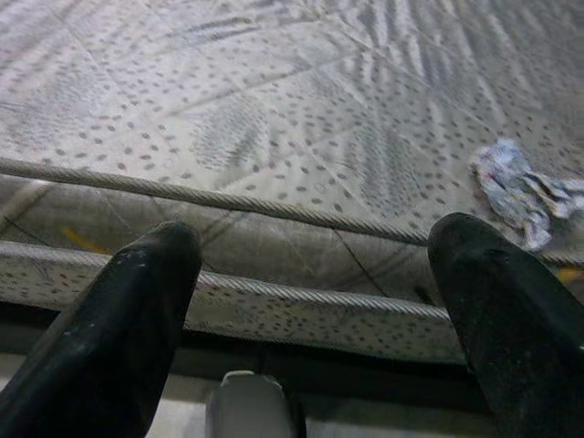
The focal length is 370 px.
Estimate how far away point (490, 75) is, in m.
0.459
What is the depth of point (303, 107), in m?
0.367
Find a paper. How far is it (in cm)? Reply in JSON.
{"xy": [521, 191], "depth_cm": 29.8}
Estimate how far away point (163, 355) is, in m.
0.077
